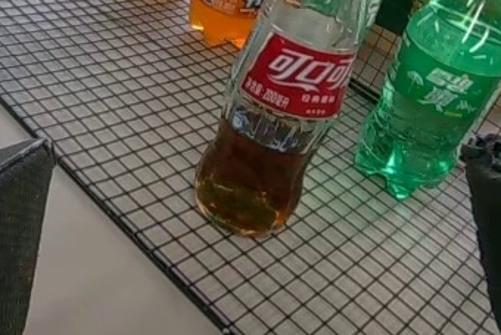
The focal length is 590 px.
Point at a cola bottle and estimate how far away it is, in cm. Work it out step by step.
Location: (291, 73)
Opposite edges: (253, 30), (352, 69)
Size in pixels = sqrt((352 - 253)^2 + (69 - 30)^2) = 106 px
Real size ≈ 4.7 cm
Depth = focal length * real size / size in pixels = 590 * 4.7 / 106 = 26.2 cm
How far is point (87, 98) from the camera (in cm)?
35.7
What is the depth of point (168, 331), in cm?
23.7
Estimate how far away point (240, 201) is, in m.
0.29
